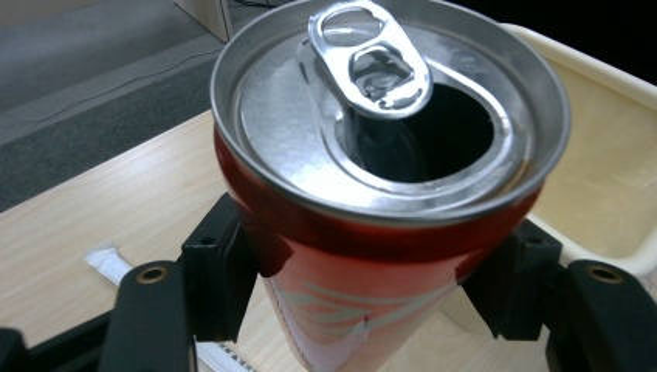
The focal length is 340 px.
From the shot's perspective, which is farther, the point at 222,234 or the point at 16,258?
the point at 16,258

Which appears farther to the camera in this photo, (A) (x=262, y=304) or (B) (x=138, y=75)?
(B) (x=138, y=75)

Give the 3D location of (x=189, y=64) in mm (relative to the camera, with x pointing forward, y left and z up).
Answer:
(1547, 641, 564)

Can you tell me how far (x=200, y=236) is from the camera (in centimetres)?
7.6

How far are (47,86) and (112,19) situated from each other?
0.57 metres

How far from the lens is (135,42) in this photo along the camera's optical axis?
1.64 metres

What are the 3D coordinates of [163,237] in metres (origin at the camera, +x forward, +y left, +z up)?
(0.304, 0.150, -0.047)

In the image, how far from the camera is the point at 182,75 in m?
1.50

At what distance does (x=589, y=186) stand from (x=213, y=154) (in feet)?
1.15

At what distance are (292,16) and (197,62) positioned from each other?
168.1 centimetres

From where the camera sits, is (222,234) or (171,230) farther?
(171,230)

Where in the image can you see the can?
(388, 179)

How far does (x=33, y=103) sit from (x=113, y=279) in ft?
5.15

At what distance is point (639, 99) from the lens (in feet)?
0.71

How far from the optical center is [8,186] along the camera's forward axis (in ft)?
3.69

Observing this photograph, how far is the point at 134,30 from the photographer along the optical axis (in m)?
1.71

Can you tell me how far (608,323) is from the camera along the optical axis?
54 millimetres

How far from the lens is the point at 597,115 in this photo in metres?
0.24
